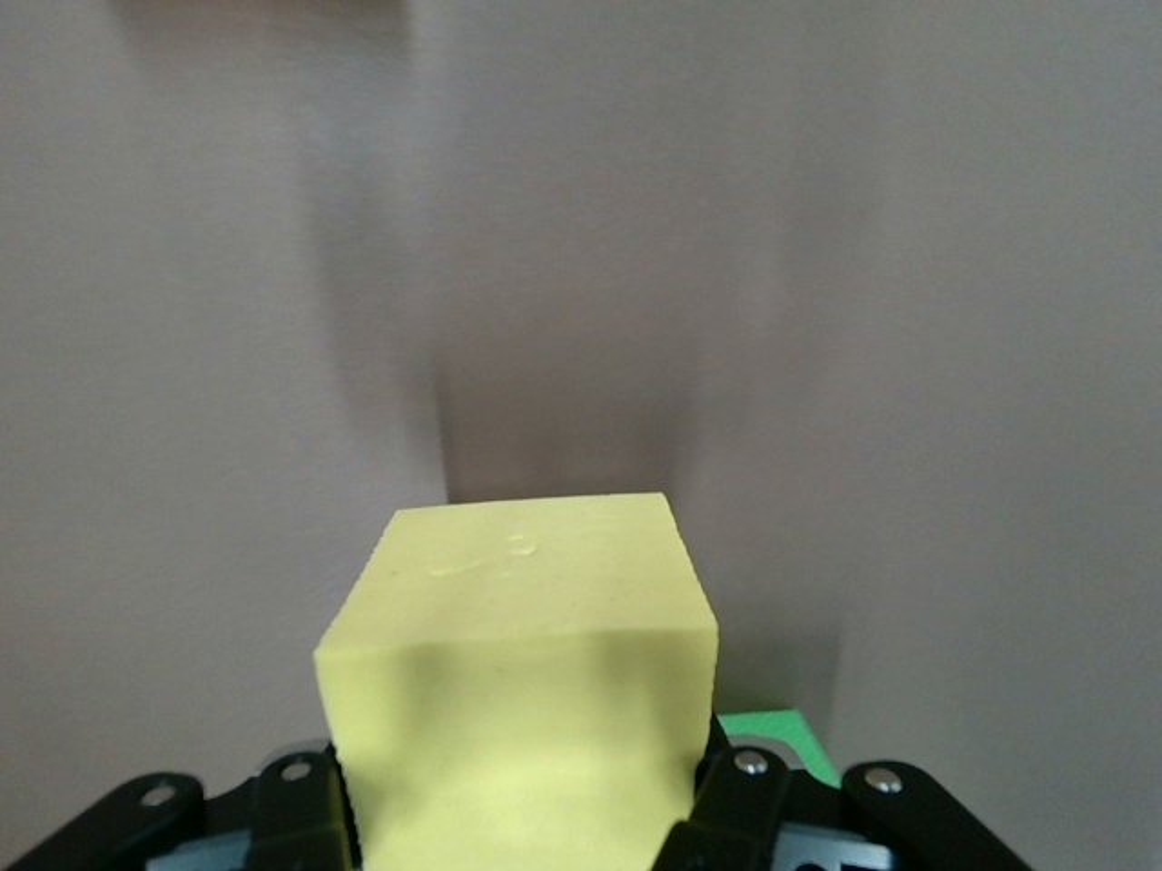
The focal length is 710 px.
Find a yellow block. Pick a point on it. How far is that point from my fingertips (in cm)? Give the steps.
Where the fingertips would meet: pixel (539, 694), depth: about 16.4 cm
Yellow block: pixel (514, 661), depth: about 10.3 cm
Ahead = object depth - fingertip depth = 10.3 - 16.4 = -6.1 cm
Right of the fingertips: about 0.0 cm
Down from the fingertips: about -2.7 cm
Straight-line distance = sqrt(ahead^2 + right^2 + down^2) = sqrt((-6.1)^2 + 0.0^2 + (-2.7)^2) = 6.7 cm
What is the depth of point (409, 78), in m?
0.17
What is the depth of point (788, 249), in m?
0.19
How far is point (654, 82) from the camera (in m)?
0.17
